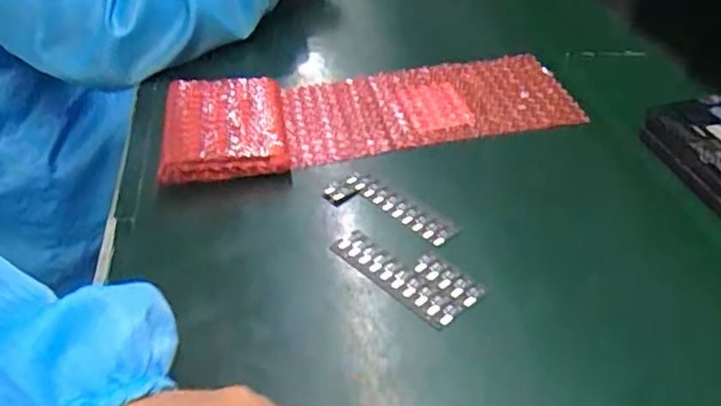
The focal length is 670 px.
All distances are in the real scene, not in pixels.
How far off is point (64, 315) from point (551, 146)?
1.161 feet

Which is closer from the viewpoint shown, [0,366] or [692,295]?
[0,366]

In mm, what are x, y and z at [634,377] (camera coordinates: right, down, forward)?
(196, 125, 476)

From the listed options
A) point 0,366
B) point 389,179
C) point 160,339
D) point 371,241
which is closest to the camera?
point 0,366

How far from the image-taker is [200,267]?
0.442 meters

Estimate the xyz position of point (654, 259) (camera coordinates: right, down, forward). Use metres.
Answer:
(0.204, 0.039, 0.462)

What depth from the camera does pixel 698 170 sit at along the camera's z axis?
45.9 cm

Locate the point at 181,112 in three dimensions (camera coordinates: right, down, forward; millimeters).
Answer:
(-146, -74, 548)

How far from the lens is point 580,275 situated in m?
0.486

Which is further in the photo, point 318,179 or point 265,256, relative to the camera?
point 318,179

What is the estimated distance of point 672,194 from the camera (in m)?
0.461

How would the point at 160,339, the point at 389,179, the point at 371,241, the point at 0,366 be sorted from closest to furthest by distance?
1. the point at 0,366
2. the point at 160,339
3. the point at 371,241
4. the point at 389,179

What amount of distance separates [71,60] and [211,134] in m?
0.203

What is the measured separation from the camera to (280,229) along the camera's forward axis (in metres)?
0.466

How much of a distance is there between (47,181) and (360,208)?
0.468m

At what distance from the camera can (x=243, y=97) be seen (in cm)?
55.9

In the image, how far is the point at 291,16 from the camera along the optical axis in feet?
2.741

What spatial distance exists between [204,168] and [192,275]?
91 millimetres

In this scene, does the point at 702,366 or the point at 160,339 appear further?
the point at 702,366

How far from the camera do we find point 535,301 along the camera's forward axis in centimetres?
49.7

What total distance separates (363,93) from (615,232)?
0.243 m

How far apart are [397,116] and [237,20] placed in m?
0.218

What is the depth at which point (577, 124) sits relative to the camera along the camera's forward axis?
537mm
